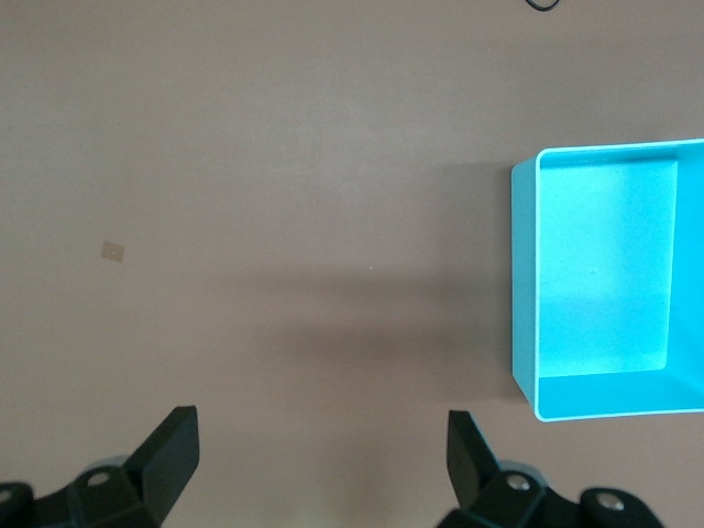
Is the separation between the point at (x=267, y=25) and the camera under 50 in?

Yes

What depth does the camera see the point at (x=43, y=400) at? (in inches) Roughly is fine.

24 in

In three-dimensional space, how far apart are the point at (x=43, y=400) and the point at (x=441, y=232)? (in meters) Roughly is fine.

0.62 m

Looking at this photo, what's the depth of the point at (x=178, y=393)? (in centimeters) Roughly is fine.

61 cm

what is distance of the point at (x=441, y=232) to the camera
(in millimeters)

578 mm

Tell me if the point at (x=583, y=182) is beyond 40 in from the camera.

No

